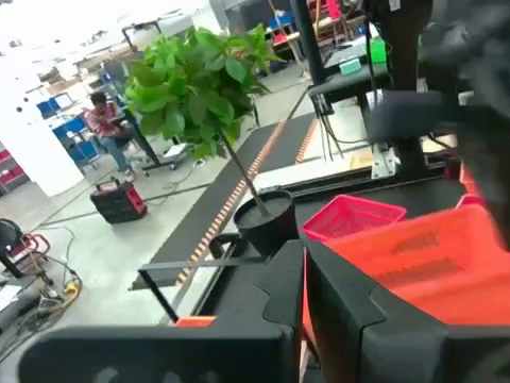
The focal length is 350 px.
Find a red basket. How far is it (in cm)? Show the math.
Pixel: (351, 214)
Edges: (303, 225), (384, 204)
Apparent size = √((384 - 303)² + (225 - 204)²) = 84 px
Real size ≈ 14.9 cm
Depth = focal length · real size / apparent size = 350 · 14.9 / 84 = 62.1 cm
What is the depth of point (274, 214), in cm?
64.5
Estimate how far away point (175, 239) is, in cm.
299.3
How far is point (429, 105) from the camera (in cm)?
21.3
